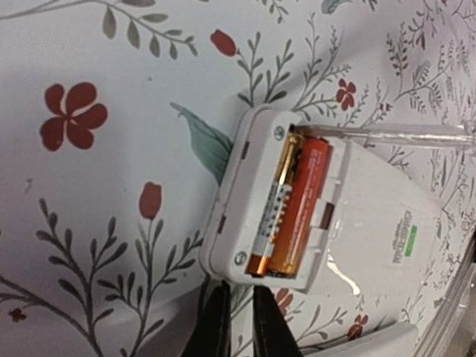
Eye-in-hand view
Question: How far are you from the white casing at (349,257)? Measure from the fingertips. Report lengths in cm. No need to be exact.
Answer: Approx. 4 cm

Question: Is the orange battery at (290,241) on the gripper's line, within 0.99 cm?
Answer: No

